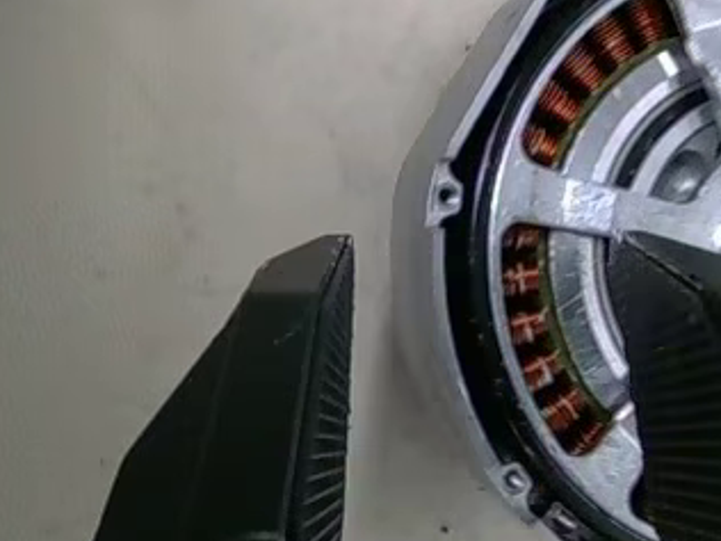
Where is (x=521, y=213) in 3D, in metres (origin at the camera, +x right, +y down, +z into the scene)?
(0.020, -0.007, 0.111)

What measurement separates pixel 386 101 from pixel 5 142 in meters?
0.052

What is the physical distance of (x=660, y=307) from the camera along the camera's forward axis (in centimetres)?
8.4

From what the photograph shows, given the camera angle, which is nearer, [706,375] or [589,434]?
[706,375]

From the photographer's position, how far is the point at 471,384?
0.114 meters

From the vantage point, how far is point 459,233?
0.112 m

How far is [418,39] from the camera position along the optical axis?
13.0 cm

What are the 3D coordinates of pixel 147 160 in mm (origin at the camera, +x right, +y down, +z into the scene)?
(-29, -15, 122)

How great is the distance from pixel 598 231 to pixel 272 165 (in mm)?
45

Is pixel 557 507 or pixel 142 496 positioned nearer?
pixel 142 496

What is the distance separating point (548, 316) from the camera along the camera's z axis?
0.368 feet

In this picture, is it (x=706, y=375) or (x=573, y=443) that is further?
(x=573, y=443)

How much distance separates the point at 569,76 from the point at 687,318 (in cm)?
4.5

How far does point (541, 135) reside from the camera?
112mm

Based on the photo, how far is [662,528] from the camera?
0.085m

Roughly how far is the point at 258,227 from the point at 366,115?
0.87 inches

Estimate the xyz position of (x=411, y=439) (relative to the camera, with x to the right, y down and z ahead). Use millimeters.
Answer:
(7, 23, 129)

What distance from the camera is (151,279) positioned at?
122 millimetres

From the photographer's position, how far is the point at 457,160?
0.368 feet

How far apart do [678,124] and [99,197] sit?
0.077 m
